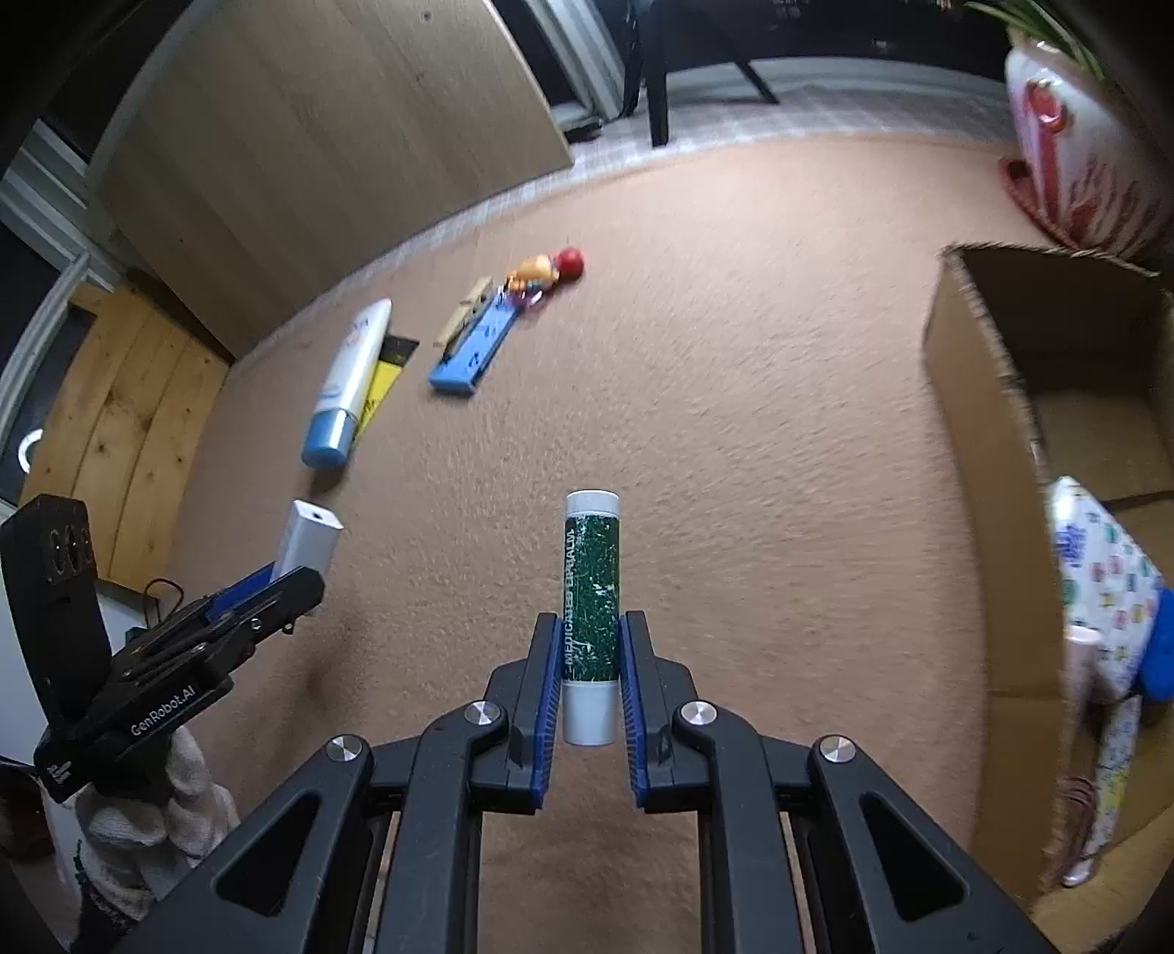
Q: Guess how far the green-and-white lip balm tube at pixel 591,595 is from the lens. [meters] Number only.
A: 0.113
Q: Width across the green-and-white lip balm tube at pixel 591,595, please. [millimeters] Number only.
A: 14
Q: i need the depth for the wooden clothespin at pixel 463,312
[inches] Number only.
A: 10.2
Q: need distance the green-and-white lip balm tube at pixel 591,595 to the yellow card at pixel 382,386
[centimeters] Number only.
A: 26.1
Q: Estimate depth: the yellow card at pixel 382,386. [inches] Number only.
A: 11.6
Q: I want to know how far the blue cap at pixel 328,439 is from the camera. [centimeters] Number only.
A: 26.1
